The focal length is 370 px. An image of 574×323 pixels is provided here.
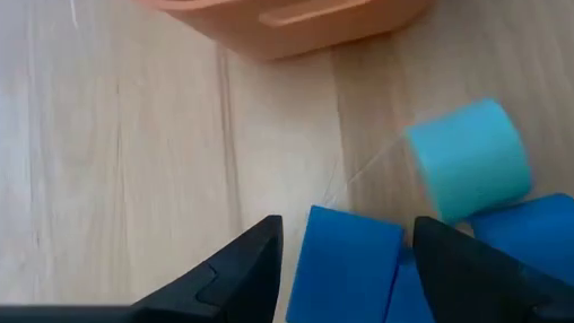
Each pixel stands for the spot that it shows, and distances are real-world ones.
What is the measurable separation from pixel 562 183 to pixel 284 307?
10.8 centimetres

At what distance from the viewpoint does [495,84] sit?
5.05 inches

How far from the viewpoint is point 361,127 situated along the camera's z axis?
13.8 centimetres

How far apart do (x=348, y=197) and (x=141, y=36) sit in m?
0.114

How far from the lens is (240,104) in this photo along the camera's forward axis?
151 millimetres

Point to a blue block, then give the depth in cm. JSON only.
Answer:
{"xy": [345, 272], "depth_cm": 11.0}

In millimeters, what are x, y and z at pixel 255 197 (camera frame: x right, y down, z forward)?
(-12, 14, 144)

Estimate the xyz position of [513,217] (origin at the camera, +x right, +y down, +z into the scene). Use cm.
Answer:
(6.9, 1.7, 10.6)

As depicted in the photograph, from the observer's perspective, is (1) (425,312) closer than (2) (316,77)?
Yes

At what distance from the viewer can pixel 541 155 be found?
121 millimetres

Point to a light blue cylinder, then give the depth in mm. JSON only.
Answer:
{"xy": [469, 162], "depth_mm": 110}

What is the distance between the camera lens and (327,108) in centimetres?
14.2

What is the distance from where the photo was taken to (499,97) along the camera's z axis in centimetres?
12.7

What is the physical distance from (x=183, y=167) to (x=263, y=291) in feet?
0.273

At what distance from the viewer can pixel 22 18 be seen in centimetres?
18.4

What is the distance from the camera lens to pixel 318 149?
141 millimetres

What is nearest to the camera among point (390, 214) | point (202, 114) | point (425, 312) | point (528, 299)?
point (528, 299)

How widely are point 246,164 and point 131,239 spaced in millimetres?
58

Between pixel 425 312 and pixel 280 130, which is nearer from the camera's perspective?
pixel 425 312
